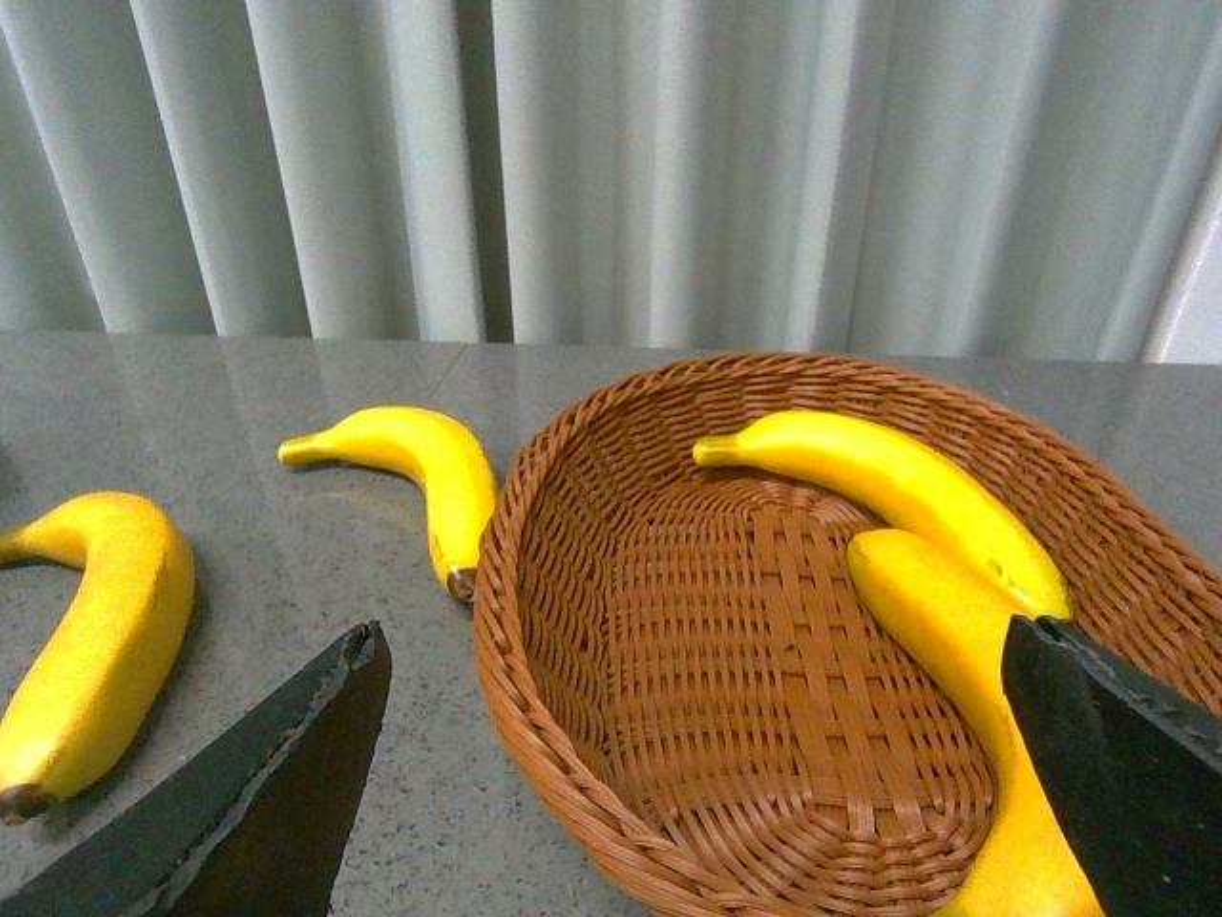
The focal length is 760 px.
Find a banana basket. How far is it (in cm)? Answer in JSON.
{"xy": [745, 753], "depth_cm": 26.5}
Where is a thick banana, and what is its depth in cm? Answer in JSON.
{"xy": [884, 469], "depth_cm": 36.7}
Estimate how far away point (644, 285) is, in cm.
63.9
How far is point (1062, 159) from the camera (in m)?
0.56
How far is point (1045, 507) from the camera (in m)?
0.34
